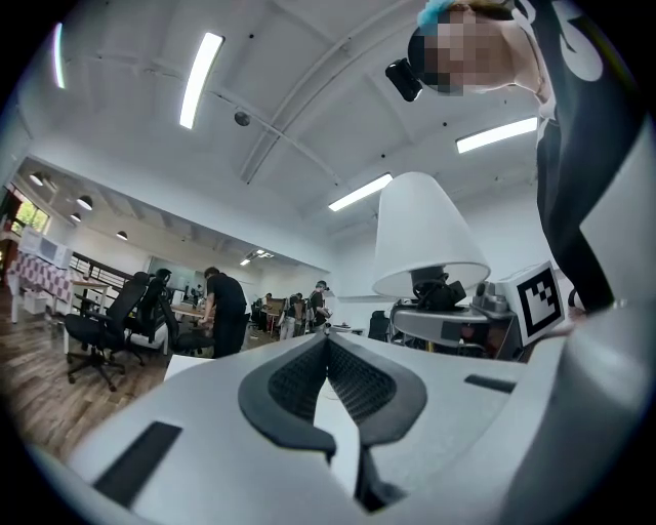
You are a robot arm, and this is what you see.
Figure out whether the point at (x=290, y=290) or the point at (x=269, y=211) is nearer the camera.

point at (x=269, y=211)

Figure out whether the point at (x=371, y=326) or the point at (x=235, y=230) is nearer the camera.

point at (x=235, y=230)

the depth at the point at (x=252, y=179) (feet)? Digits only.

8.8

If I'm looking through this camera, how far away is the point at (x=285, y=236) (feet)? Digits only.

10.4

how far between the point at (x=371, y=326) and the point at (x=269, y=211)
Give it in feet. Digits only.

10.2

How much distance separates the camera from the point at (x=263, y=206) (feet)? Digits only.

9.5

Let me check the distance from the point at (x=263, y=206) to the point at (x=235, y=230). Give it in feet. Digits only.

2.6

